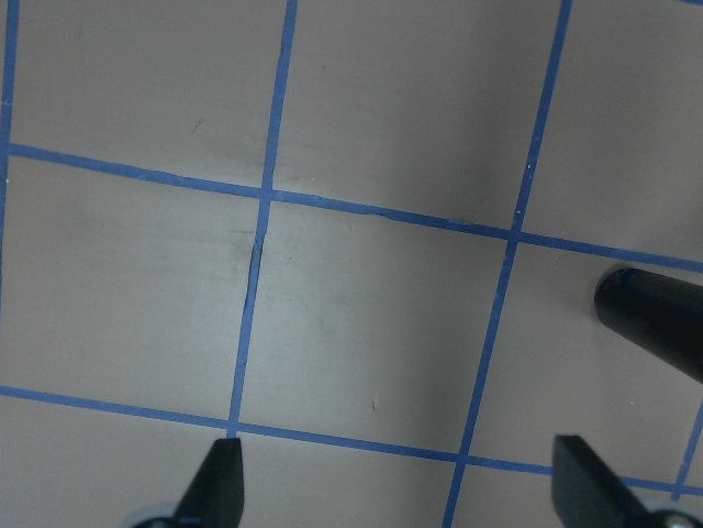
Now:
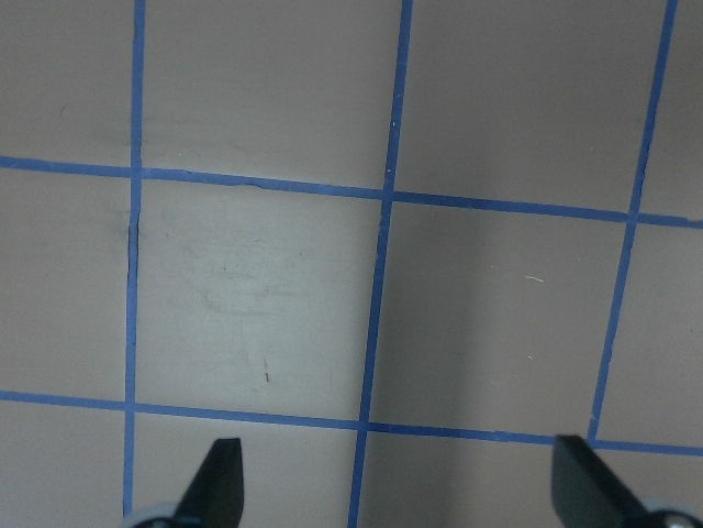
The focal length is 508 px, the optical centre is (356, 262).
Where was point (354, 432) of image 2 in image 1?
[452, 465]
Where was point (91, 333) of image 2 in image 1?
[202, 350]
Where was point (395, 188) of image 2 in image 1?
[523, 229]
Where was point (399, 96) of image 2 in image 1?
[537, 139]
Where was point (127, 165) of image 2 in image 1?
[258, 186]
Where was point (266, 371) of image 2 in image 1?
[373, 399]
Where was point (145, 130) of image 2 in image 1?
[280, 152]
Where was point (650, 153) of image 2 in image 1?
out of view
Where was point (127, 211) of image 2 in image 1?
[253, 232]
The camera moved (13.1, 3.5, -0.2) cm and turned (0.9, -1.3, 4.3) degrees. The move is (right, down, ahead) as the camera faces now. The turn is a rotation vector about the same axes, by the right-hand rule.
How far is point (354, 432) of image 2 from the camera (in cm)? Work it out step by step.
In image 1: (452, 465)
Lens distortion: small
With the camera's turn undone = (452, 465) rotated by (-0.9, 1.3, -4.3) degrees = (480, 467)
Shift in x = 480 − 354 = 126 px
Pixels from centre = 480 − 356 = 124 px
Depth = (focal length × move right − pixels from centre × move ahead) ÷ shift = (508 × 13.1 − 124 × (-0.2)) ÷ 126 = (6654.8 − (-24.8)) ÷ 126 = 6679.6 ÷ 126 = 53.0 cm
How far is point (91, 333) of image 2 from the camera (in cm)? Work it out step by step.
In image 1: (202, 350)
Lens distortion: small
With the camera's turn undone = (202, 350) rotated by (-0.9, 1.3, -4.3) degrees = (221, 368)
Shift in x = 221 − 91 = 130 px
Pixels from centre = 221 − 356 = -135 px
Depth = (focal length × move right − pixels from centre × move ahead) ÷ shift = (508 × 13.1 − (-135) × (-0.2)) ÷ 130 = (6654.8 − 27) ÷ 130 = 6627.8 ÷ 130 = 51.0 cm
